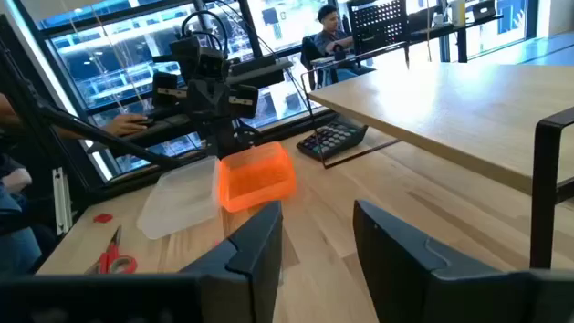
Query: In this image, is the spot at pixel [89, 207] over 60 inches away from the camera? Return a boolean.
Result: False
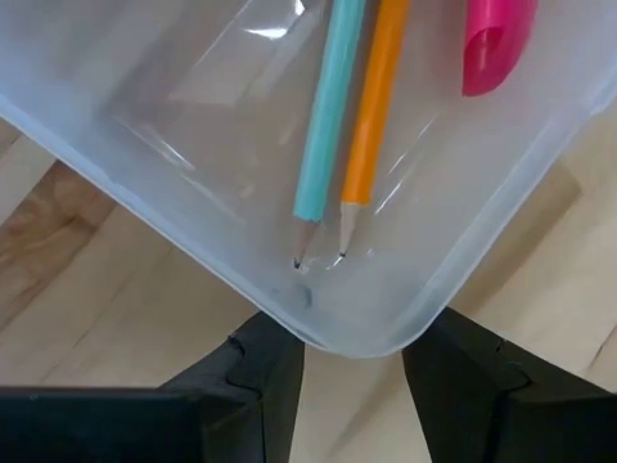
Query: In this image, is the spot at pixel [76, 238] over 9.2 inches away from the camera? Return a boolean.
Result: False
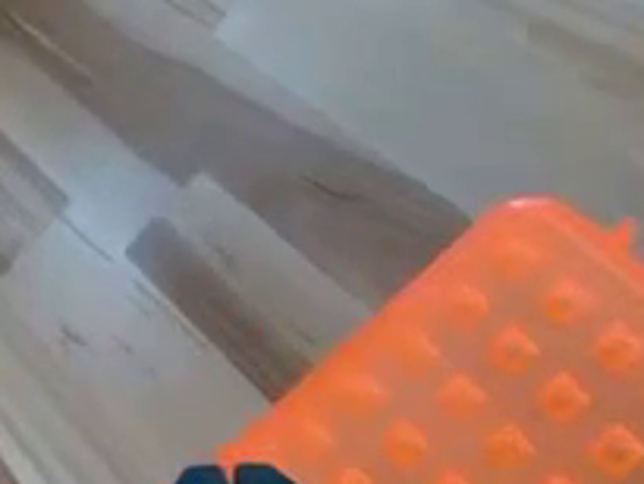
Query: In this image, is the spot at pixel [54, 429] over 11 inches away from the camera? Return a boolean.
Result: True
